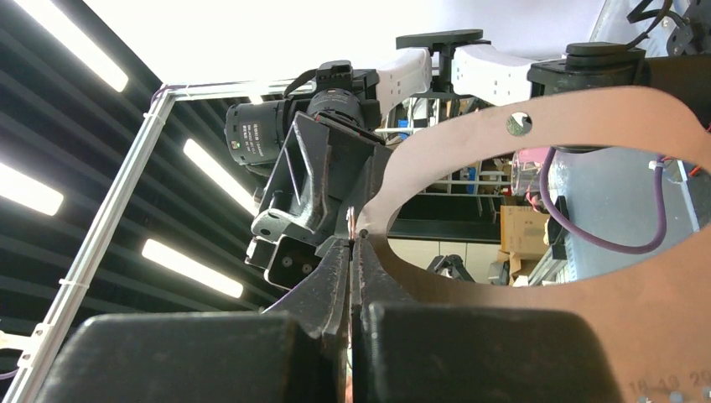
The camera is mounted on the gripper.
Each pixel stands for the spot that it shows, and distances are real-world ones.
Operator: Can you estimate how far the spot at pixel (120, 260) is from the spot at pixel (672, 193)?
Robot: Straight line: 8.1 ft.
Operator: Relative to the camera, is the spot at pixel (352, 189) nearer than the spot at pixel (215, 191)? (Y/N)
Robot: Y.
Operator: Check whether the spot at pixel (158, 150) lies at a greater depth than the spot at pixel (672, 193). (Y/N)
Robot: Y.
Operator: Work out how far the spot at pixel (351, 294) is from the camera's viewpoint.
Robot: I'd say 0.3 ft.
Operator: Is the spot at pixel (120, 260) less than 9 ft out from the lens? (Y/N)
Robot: Y.
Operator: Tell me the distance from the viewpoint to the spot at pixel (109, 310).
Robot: The camera is 6.8 ft from the spot at pixel (109, 310).
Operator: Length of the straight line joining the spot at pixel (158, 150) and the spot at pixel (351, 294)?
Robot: Just about 8.4 ft.
